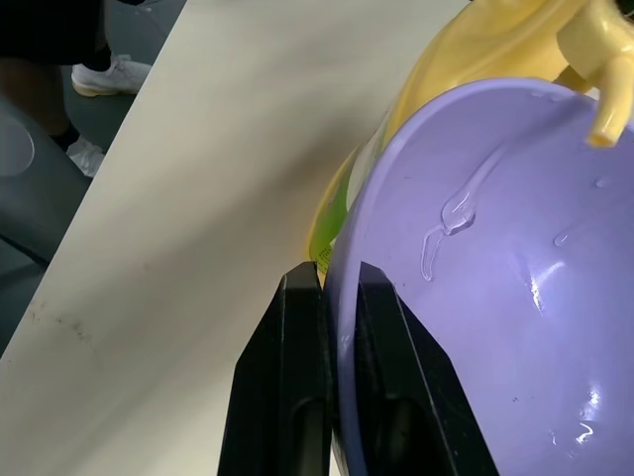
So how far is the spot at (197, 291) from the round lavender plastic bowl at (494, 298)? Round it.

approx. 0.19 meters

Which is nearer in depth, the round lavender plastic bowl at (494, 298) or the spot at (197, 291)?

the round lavender plastic bowl at (494, 298)

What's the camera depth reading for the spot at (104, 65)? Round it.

approx. 1.01 meters

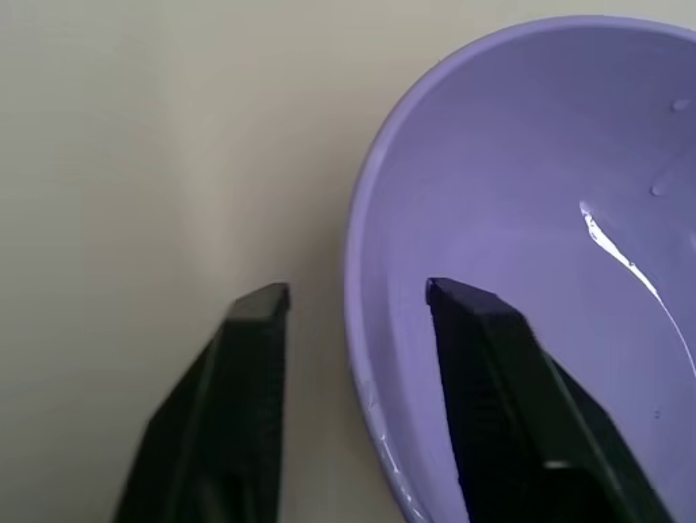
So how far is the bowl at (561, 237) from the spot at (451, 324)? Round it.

approx. 0.08 meters

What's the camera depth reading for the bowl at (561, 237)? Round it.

approx. 0.15 meters

